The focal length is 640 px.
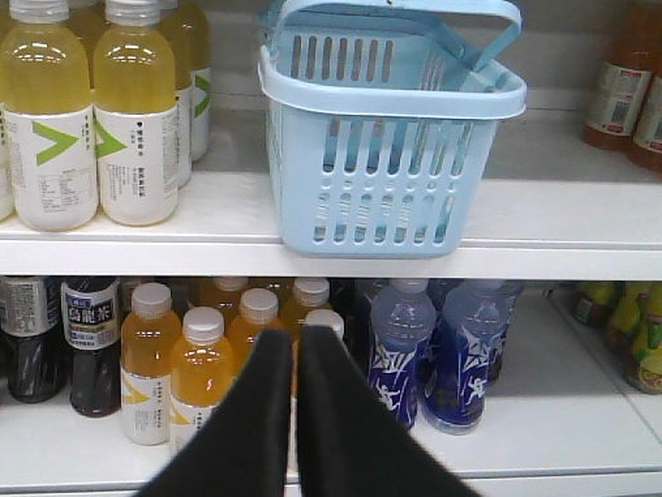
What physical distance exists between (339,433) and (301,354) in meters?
0.025

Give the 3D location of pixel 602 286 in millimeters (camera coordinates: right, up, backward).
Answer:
(397, -54, -979)

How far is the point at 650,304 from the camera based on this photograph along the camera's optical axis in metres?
0.856

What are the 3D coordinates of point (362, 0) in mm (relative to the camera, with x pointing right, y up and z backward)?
(21, 166, -423)

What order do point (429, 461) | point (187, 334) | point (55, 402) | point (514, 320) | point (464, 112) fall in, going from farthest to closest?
point (514, 320) > point (55, 402) > point (187, 334) > point (464, 112) > point (429, 461)

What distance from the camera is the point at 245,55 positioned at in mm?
811

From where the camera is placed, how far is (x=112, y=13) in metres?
0.461

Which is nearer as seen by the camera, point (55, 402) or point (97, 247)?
point (97, 247)

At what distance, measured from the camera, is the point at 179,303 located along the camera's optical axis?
704 mm

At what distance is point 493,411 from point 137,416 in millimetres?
433

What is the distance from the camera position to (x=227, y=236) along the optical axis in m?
0.546

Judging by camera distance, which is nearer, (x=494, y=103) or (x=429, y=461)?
(x=429, y=461)

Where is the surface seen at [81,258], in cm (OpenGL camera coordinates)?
(-20.5, -0.9, -52.0)

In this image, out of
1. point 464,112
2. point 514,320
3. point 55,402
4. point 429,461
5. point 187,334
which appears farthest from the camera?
point 514,320

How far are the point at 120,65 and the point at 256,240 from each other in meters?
0.179

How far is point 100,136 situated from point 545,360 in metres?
0.694

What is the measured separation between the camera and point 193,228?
0.550 metres

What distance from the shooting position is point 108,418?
741 mm

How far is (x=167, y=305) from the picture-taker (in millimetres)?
654

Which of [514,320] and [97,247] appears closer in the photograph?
[97,247]

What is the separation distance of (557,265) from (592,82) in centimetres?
41.0

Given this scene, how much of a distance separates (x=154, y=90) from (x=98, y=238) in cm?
13.2

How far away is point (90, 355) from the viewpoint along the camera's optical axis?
69.9cm
